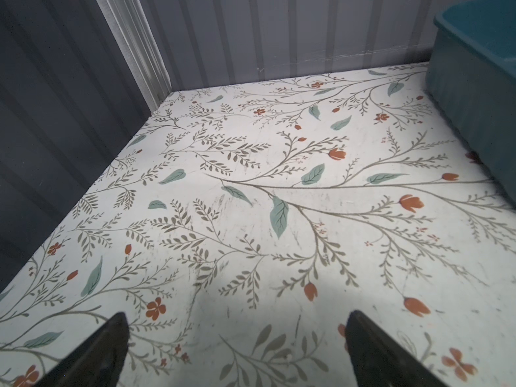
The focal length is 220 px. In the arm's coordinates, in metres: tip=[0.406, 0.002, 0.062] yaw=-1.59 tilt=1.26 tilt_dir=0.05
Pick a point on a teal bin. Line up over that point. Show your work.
Teal bin: at (490, 67)
Spot straight below the gripper: (253, 355)
Error right in the image ~ 0.181 m
Error up in the image ~ 0.131 m
Image right, in the arm's axes = (cos(yaw), sin(yaw)) = (cos(-1.59), sin(-1.59)) = (-0.019, -1.000)
Image up, in the arm's axes = (-sin(yaw), cos(yaw)) = (1.000, -0.019)
Move = error right * image right + error up * image up = 0.181 * (-0.019, -1.000) + 0.131 * (1.000, -0.019) = (0.128, -0.183) m
New position = tip + move = (0.406, 0.002) + (0.128, -0.183) = (0.534, -0.181) m
Distance to move = sqrt(0.128**2 + (-0.183)**2) = 0.223 m
Lined up already (within 0.02 m)? 0.223 >= 0.02, so no
